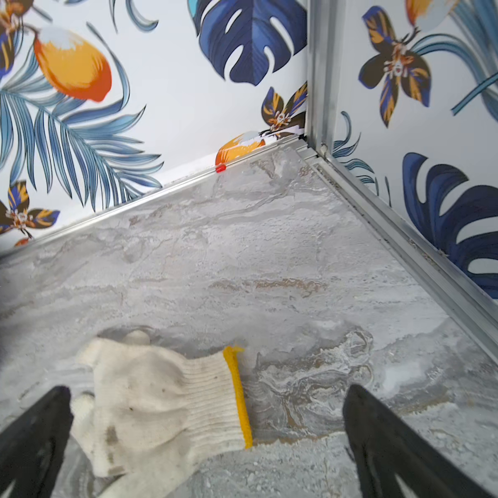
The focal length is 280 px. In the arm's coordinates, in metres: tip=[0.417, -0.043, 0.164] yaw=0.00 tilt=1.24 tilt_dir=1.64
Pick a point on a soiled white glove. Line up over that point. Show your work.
Soiled white glove: pixel (162, 417)
Going straight down, the gripper lands at: (256, 476)
Offset right in the picture ≈ -0.073 m
Offset up in the picture ≈ 0.035 m
Picture right, in the arm's axes = (cos(yaw), sin(yaw)) = (cos(0.00), sin(0.00)) = (1.000, 0.000)
Picture up, in the arm's axes = (-sin(yaw), cos(yaw)) = (0.000, 1.000)
Move = offset right × picture right + offset up × picture up = -0.073 × (1.000, 0.000) + 0.035 × (0.000, 1.000) = (-0.073, 0.035) m
Target = tip + move = (0.417, -0.043) + (-0.073, 0.035) = (0.344, -0.008) m
Distance to move = √((-0.073)² + 0.035²) = 0.081 m
Lined up before the move (within 0.02 m)? 0.081 ≥ 0.02, so no
